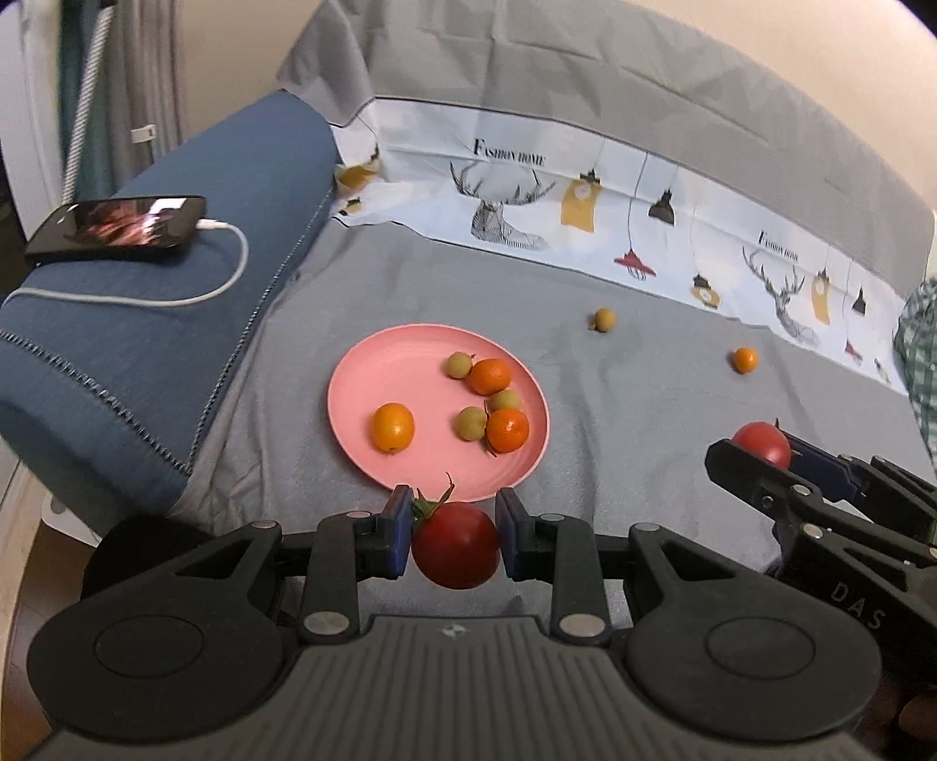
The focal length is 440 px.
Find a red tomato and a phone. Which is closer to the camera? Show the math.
Red tomato: at (455, 545), depth ≈ 12.6 cm
Phone: at (118, 226), depth ≈ 23.6 cm
Compare the depths: 12.6 < 23.6
Answer: red tomato
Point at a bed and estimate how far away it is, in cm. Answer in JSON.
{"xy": [645, 422], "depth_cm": 43.8}
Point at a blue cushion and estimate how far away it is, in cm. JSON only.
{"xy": [176, 363], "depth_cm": 25.4}
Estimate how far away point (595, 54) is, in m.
0.511
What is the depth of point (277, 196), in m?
0.398
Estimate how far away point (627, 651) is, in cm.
5.2
